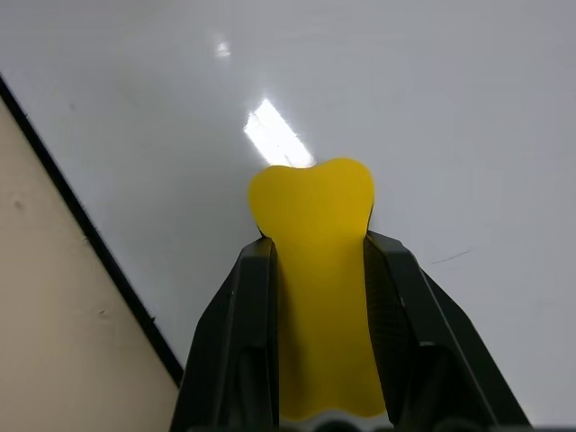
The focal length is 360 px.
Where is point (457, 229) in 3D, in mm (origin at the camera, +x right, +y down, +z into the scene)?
(56, 5, 114)

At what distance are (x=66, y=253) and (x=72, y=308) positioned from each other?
0.65 inches

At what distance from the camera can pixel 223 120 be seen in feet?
0.390

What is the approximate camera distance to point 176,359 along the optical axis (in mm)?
103

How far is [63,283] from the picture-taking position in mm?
103

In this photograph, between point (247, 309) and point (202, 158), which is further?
point (202, 158)

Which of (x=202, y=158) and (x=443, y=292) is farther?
(x=202, y=158)

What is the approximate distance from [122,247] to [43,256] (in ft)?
0.075

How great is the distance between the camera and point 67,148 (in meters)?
0.115

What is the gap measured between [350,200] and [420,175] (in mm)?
36

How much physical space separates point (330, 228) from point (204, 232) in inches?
1.58

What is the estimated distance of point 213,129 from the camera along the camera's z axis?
0.118m

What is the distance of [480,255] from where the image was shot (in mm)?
112

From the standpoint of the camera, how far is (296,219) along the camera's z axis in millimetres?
96

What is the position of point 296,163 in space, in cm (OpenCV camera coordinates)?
(0.4, -1.7, 11.8)

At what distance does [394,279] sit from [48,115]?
0.391ft

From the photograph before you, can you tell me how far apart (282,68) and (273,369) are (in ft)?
0.319

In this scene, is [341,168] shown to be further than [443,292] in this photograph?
Yes

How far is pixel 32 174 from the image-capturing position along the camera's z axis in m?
0.111

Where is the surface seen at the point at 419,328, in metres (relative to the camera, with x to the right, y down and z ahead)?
(0.024, 0.020, 0.062)

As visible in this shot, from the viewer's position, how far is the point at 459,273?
0.111m
